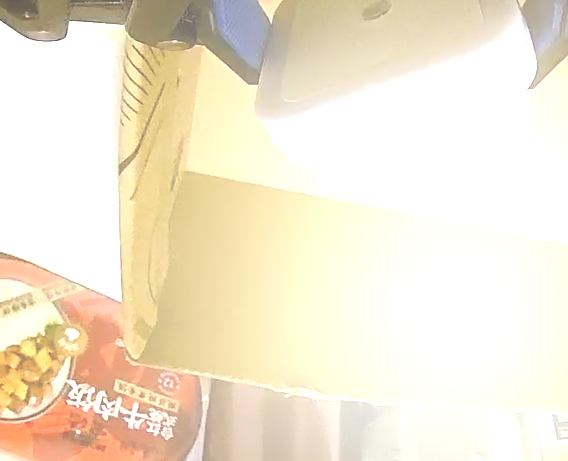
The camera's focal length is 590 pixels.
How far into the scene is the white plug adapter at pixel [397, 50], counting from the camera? 10.2cm
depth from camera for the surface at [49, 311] 39.3cm
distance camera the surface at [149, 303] 23.5cm
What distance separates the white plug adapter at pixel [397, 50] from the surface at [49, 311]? 35.6cm
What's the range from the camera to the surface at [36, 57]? 29.0cm
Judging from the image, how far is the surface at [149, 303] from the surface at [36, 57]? 15.3cm
